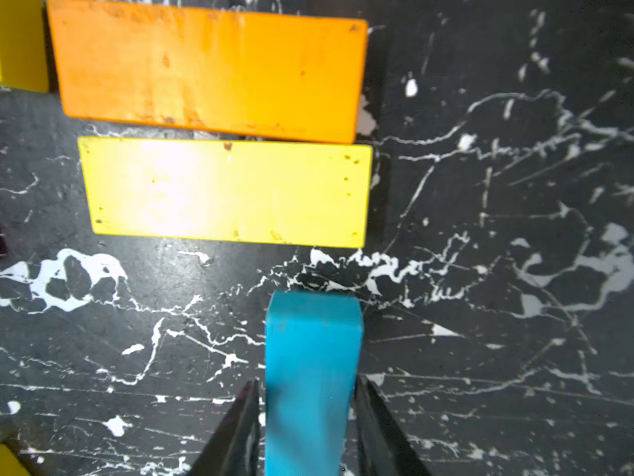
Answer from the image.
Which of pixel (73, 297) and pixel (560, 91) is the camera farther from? Pixel (73, 297).
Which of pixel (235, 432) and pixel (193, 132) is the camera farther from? Pixel (193, 132).
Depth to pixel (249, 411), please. 7.7 cm.
